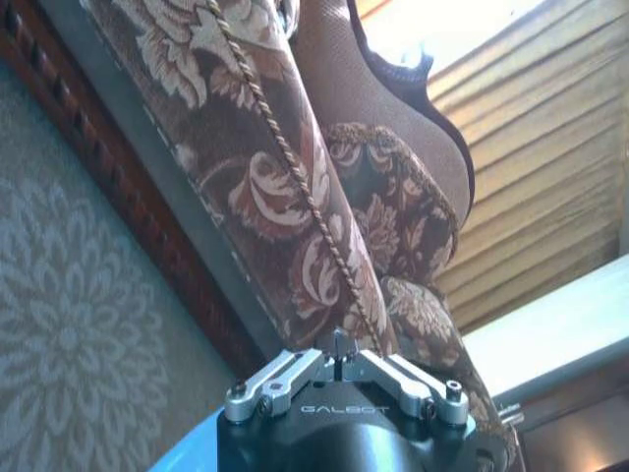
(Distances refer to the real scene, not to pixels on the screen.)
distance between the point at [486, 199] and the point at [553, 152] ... 51 centimetres
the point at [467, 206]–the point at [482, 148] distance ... 64 centimetres
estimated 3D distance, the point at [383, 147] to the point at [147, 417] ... 100 centimetres
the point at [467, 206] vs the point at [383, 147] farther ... the point at [467, 206]
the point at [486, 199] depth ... 244 centimetres
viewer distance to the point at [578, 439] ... 210 centimetres
